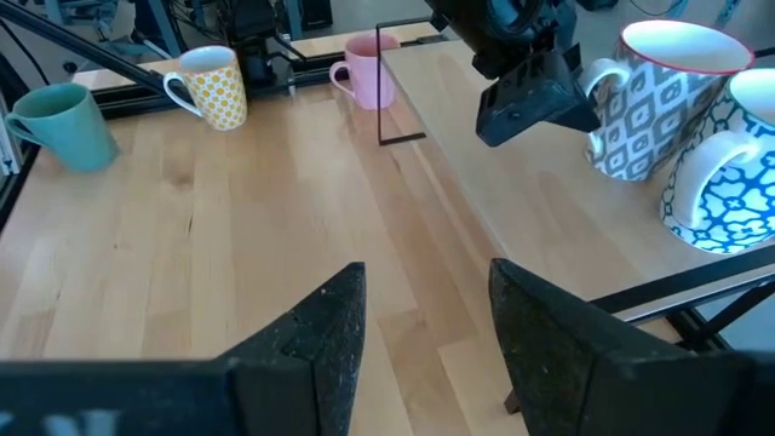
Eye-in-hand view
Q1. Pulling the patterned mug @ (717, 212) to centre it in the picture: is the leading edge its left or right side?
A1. left

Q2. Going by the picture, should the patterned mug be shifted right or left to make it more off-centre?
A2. right

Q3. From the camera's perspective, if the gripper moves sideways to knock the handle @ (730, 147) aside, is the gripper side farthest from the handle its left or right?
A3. left

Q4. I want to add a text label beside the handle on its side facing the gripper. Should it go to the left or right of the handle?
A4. left

